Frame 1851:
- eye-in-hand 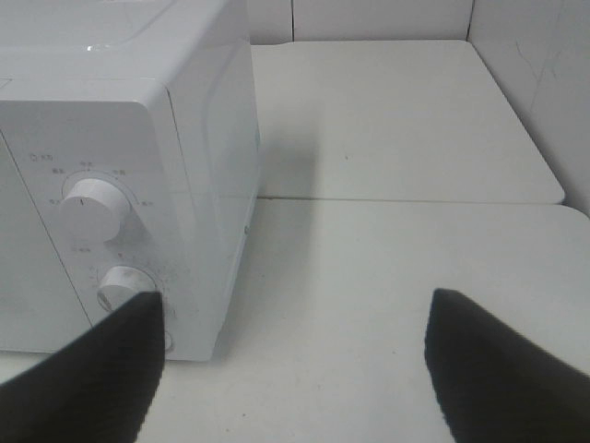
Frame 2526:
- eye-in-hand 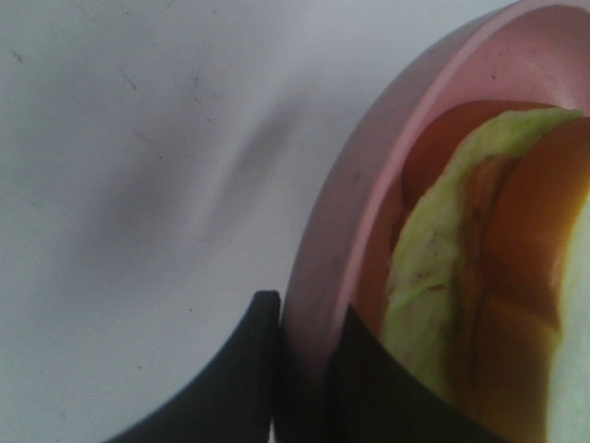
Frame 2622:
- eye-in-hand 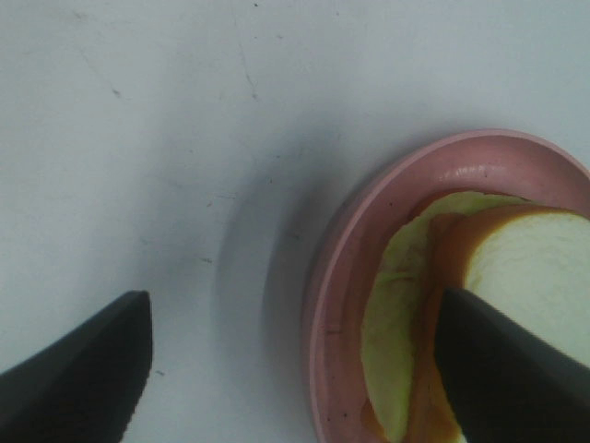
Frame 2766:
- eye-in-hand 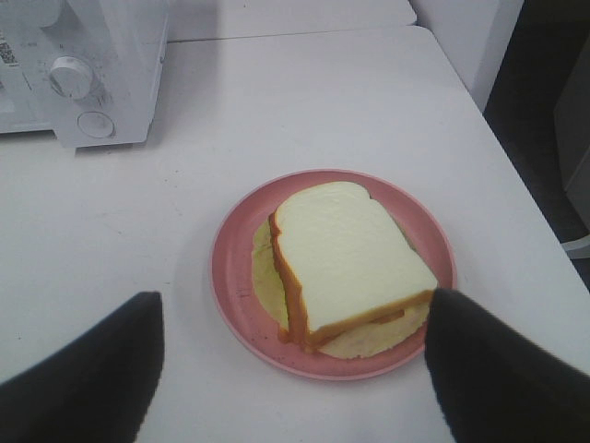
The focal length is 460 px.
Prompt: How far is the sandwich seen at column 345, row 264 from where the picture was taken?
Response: 364 mm

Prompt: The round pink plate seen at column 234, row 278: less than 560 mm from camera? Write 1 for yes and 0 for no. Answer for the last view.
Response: 1

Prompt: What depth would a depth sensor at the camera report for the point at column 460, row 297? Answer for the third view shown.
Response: 110 mm

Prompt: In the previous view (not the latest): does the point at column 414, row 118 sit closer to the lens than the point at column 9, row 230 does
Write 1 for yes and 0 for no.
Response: 0

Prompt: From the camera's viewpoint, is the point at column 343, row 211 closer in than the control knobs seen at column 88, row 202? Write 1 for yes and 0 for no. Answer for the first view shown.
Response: 0

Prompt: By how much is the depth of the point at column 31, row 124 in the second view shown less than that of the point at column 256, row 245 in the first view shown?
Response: 345 mm

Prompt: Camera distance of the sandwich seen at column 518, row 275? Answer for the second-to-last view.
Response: 210 mm

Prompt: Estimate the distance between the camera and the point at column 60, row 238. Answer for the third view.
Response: 190 mm

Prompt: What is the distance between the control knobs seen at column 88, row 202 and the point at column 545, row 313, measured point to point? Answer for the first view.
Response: 414 mm

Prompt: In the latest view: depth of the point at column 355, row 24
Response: 723 mm

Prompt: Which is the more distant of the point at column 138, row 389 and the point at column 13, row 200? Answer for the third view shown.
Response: the point at column 13, row 200

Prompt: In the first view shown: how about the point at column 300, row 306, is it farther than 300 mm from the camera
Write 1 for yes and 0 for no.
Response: 1

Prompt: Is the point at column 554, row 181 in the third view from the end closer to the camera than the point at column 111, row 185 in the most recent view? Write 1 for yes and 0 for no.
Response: 1

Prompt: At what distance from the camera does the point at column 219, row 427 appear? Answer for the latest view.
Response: 336 mm

